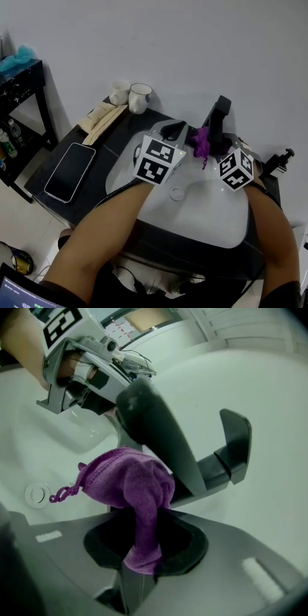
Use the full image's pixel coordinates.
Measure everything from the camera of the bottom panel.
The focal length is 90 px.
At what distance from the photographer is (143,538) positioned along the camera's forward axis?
0.071 meters

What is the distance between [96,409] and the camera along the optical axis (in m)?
0.129

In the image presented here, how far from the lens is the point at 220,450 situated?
101mm

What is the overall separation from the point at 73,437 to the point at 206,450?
14.87 inches

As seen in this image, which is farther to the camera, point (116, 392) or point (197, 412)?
point (197, 412)

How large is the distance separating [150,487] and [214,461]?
8.2cm

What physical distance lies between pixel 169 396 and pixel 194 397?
0.193 metres

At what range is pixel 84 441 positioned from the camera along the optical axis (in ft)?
0.783

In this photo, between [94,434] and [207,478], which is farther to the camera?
[94,434]

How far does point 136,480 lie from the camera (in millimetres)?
84

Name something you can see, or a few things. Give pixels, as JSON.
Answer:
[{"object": "handle", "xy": [235, 443]}, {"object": "drain", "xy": [36, 493]}]

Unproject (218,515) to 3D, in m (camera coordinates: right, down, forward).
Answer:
(0.135, 0.112, 0.153)

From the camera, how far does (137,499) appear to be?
80 millimetres

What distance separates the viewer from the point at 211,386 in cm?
30.8

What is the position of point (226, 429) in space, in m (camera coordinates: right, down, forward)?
(0.079, -0.034, 0.081)

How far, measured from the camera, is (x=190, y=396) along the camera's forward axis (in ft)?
1.129

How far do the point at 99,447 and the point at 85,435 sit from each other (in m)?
0.065
